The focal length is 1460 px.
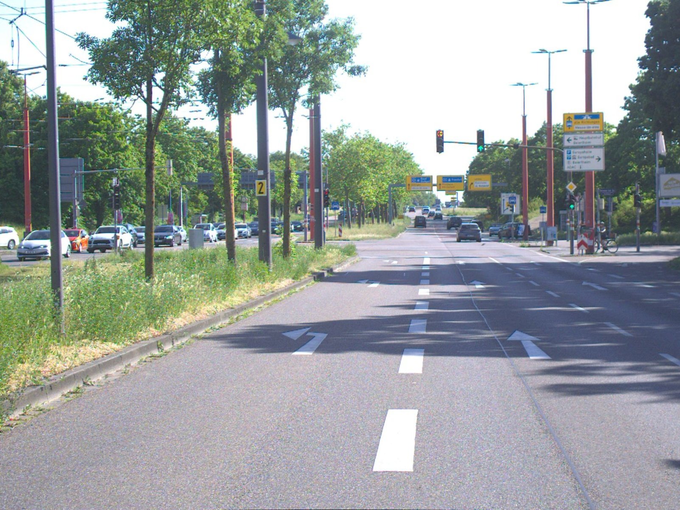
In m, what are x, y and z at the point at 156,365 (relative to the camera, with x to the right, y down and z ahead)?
(-1.96, 1.17, 15.57)

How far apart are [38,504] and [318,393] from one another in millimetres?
5494

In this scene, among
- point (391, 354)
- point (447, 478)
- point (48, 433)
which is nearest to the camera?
point (447, 478)

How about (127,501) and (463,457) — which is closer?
(127,501)

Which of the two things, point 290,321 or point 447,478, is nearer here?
point 447,478

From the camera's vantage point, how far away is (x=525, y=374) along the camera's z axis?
15177 millimetres

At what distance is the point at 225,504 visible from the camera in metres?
8.02

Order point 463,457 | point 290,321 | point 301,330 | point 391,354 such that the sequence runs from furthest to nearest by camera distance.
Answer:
1. point 290,321
2. point 301,330
3. point 391,354
4. point 463,457

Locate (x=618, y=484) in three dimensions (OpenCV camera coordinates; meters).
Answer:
(1.65, 1.35, 8.66)

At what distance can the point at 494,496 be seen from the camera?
8326 mm

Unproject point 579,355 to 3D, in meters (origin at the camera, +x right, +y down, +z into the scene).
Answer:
(2.86, 1.19, 17.45)

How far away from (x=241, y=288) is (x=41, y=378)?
13220 millimetres

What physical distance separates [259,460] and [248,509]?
5.59 feet

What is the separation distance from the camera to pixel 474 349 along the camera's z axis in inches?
718

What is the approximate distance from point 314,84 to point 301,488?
36392 millimetres

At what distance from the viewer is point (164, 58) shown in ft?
69.6

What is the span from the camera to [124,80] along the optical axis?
73.7 ft

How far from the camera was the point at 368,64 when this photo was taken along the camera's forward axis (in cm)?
4028

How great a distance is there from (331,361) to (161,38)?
24.7ft

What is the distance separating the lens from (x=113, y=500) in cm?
802

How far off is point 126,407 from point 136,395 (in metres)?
0.71

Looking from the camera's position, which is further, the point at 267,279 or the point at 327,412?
the point at 267,279

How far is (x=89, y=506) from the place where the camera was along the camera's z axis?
7790mm
